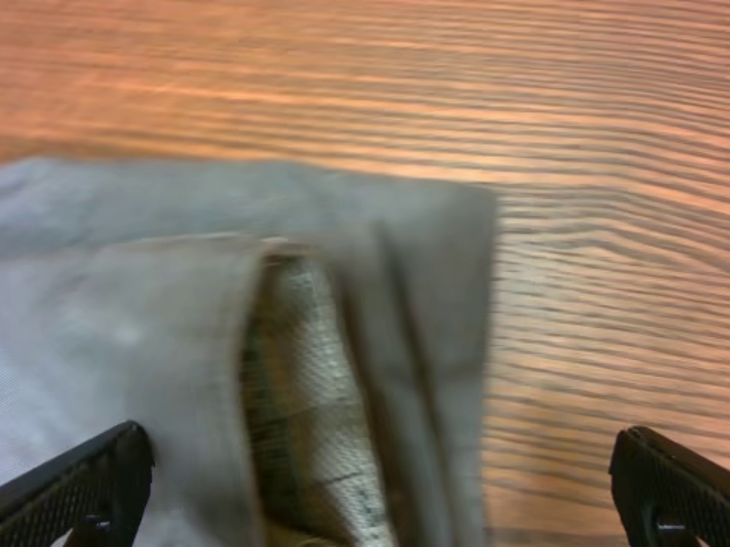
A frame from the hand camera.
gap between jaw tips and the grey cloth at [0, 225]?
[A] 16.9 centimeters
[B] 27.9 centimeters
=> [A]
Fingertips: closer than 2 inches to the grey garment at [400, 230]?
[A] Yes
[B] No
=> [B]
